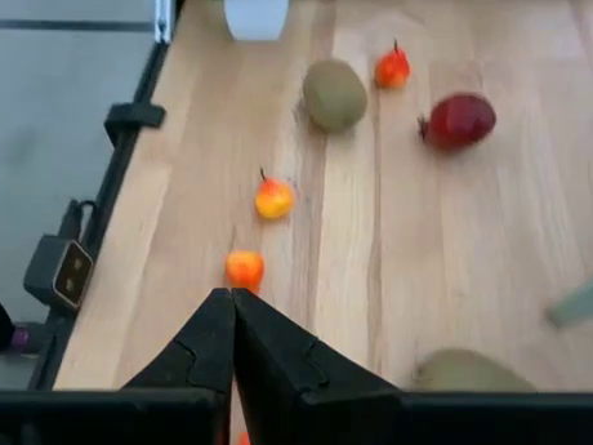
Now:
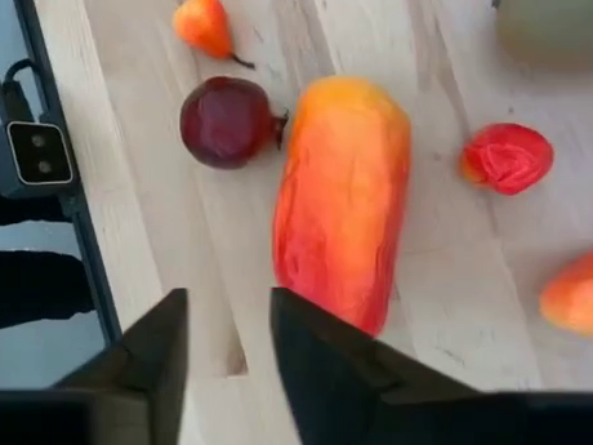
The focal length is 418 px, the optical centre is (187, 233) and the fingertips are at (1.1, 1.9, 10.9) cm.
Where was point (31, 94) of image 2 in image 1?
[83, 227]
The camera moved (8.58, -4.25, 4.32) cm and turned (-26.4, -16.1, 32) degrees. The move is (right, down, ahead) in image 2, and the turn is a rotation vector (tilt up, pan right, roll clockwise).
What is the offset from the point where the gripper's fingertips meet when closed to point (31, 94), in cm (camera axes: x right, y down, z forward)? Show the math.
In image 1: (83, 227)
Lens distortion: small
With the camera's turn undone = (83, 227) rotated by (26.4, 16.1, -32) degrees = (152, 61)
Parallax in x = 152 - 31 = 121 px
Pixels from centre = 152 - 187 = -35 px
Depth = (focal length * move right - pixels from centre * move ahead) / parallax = (418 * 8.58 - (-35) * 4.32) / 121 = (3586.44 - (-151.2)) / 121 = 3737.64 / 121 = 30.9 cm
Right of the camera = (x - centre x) * depth / focal length = (31 - 187) * 30.9 / 418 = -11.5 cm
Down from the camera = (y - centre y) * depth / focal length = (94 - 233) * 30.9 / 418 = -10.3 cm
Offset = (right, down, depth) - fingertips = (-11.5, -10.3, 30.9) - (1.1, 1.9, 10.9) = (-12.6, -12.2, 20.0) cm
Is that point where the fingertips would close? no
